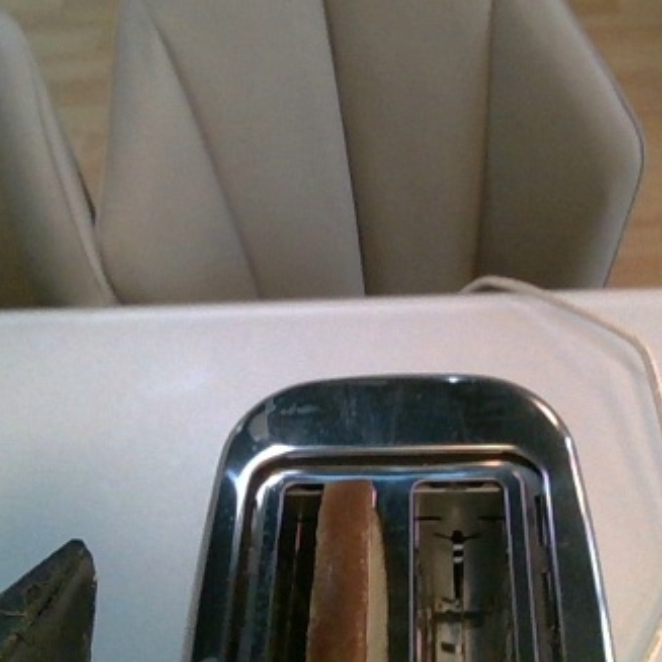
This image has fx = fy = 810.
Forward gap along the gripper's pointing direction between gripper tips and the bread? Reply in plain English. Still 0.106 metres.
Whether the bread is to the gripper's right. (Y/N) N
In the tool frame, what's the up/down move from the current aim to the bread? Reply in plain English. Just 0.128 metres down.
